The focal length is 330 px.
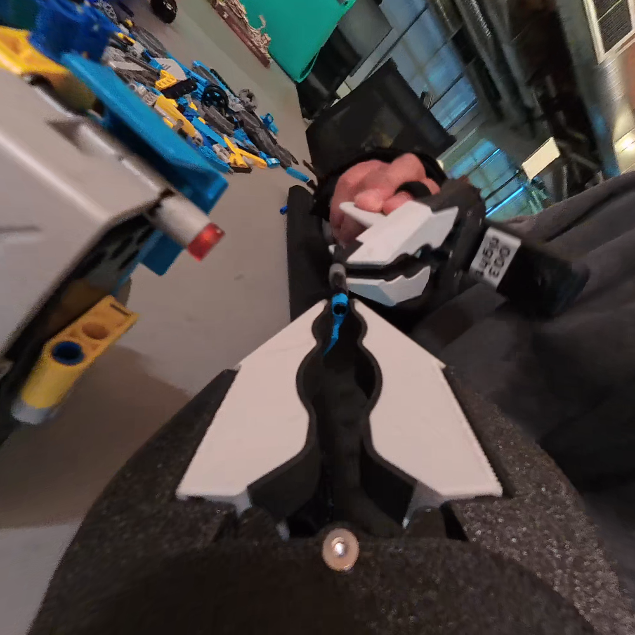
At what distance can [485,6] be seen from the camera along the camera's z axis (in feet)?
14.41

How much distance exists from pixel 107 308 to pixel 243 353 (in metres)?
0.14

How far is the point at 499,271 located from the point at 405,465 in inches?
8.92

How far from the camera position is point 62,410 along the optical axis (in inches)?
5.23

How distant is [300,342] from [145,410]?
0.302 ft

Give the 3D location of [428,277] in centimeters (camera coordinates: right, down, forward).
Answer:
(7.9, -2.7, 22.9)

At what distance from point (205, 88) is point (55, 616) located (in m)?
0.49

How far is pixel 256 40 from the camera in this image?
1.07m

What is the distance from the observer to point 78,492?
120mm

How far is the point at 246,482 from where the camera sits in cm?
6.5

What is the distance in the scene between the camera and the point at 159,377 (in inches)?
6.63

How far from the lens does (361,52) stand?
484.7cm

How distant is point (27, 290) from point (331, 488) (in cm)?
16.5

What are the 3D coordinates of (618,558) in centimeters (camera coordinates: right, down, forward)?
(14.8, 11.9, 14.5)

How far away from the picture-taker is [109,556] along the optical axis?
0.06 m

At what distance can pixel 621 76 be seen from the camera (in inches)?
122.66

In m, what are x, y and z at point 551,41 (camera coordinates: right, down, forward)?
(2.949, -3.438, 4.103)
